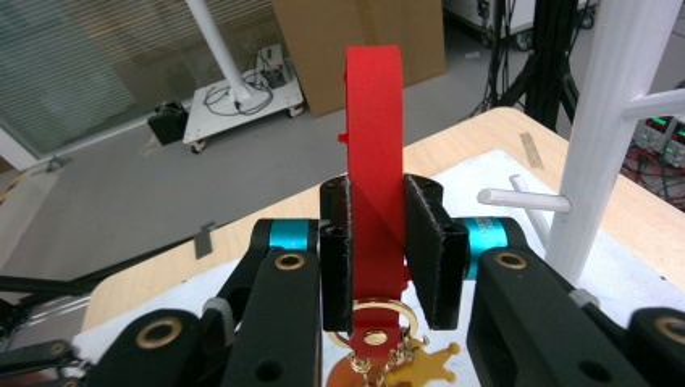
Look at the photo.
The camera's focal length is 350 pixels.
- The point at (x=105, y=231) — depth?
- 5.0 ft.
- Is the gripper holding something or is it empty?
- The gripper is holding a red strap between its fingers.
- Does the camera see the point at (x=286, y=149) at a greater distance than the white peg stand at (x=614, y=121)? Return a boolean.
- True
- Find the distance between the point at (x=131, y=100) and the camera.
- 7.2 ft.
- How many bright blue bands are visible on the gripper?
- There are two bright blue bands visible on the gripper.
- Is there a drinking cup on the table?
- No, there is no drinking cup visible on the table.
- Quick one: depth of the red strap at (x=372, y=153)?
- 0.3 ft.
